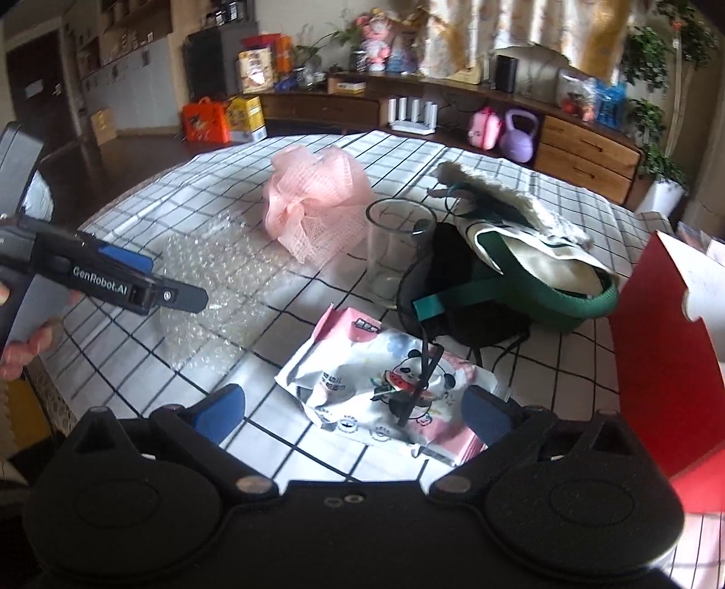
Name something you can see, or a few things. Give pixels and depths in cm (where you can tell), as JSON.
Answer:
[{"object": "red box", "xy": [670, 344]}, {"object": "fluffy white cloth", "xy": [521, 202], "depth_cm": 20.1}, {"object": "clear glass", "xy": [396, 249]}, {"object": "pink-and-white wet wipes pack", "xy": [385, 380], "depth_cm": 20.5}]

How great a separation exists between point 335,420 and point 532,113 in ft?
5.32

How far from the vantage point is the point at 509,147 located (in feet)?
4.38

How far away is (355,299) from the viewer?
280mm

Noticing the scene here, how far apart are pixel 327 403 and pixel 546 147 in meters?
1.56

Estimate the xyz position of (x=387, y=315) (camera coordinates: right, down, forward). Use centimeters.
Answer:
(2.5, 0.6, 26.8)

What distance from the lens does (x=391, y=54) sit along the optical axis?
151.8cm

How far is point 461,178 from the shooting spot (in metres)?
0.24

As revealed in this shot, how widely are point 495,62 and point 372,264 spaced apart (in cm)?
172.7

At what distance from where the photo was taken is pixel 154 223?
14.99 inches

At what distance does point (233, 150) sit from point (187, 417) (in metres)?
0.60

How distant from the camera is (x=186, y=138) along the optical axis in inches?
84.89

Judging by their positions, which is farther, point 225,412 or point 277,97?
point 277,97

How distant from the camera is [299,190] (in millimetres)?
290

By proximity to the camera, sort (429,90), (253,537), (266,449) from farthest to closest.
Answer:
(429,90)
(266,449)
(253,537)

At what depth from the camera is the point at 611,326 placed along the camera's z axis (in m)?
0.25

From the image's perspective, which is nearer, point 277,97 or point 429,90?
point 429,90

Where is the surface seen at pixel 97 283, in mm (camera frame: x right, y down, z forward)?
(-134, -13, 138)
